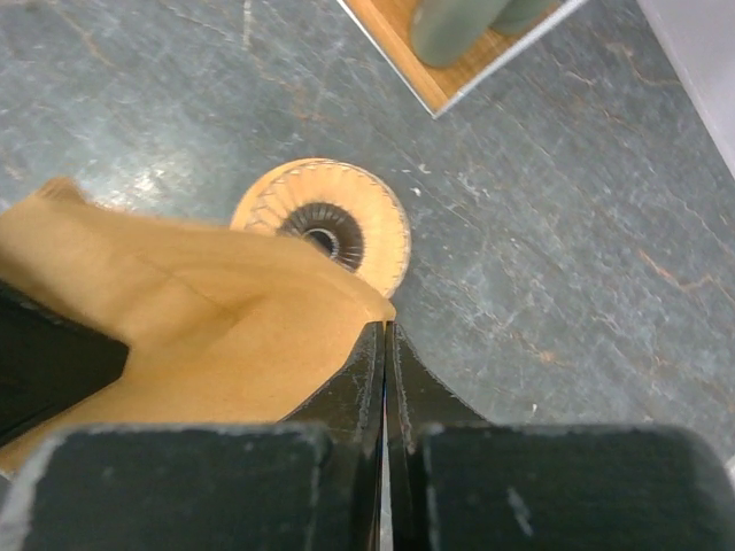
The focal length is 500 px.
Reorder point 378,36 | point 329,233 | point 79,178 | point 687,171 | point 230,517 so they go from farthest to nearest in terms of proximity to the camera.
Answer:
1. point 687,171
2. point 378,36
3. point 79,178
4. point 329,233
5. point 230,517

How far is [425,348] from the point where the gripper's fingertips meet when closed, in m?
0.367

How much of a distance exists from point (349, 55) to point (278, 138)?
0.359 feet

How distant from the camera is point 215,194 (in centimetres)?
46.4

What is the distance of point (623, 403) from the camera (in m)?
0.557

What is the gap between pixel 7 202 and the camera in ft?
1.413

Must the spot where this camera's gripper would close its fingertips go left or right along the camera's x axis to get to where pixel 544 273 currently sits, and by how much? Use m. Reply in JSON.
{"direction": "right", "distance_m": 0.190}

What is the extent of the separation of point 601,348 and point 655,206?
180 millimetres

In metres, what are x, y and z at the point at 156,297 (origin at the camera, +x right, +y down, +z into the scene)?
(-0.072, 0.008, 0.174)

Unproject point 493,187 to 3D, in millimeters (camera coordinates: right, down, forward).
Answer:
(134, -93, 520)

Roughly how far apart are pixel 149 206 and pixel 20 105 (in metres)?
0.131

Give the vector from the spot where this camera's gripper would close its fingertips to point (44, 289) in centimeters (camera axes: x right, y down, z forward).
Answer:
(-10.5, -1.3, 0.7)

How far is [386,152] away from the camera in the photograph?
496mm

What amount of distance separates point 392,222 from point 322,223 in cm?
4.9

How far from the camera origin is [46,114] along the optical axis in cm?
43.5

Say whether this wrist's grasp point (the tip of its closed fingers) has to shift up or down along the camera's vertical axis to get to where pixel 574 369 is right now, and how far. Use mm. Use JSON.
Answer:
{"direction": "down", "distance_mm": 87}

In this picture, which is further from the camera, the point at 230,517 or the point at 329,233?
the point at 329,233

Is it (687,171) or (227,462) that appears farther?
(687,171)

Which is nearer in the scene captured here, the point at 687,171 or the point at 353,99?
the point at 353,99

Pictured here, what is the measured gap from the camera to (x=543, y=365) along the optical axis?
53.6 centimetres

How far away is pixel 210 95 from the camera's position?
1.515 ft

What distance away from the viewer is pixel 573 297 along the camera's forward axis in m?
0.542

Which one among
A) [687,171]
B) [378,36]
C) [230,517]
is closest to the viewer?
[230,517]

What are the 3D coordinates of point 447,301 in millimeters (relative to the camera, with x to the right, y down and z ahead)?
(84, 27, 512)

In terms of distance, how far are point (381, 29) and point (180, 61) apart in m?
0.191

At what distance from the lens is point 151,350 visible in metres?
0.178

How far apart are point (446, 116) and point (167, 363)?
0.411 m
